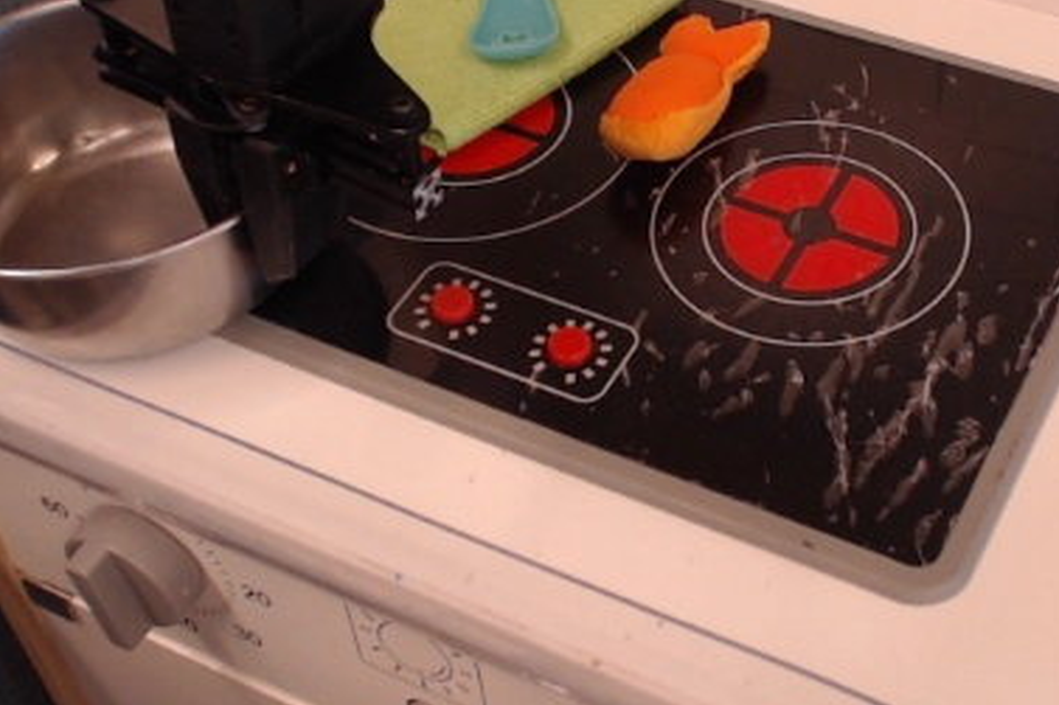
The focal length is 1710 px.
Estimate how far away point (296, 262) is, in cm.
43.0
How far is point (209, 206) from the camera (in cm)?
43.5
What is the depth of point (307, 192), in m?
0.413
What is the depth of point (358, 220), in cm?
44.6
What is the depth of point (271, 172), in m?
0.409
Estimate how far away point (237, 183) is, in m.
0.434
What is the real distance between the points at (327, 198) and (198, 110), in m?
0.039
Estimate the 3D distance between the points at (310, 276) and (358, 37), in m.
0.065
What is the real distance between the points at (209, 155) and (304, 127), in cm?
3.2
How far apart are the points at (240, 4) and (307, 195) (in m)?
0.053
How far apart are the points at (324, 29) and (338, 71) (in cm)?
1.3
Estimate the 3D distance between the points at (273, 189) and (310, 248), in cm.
2.1
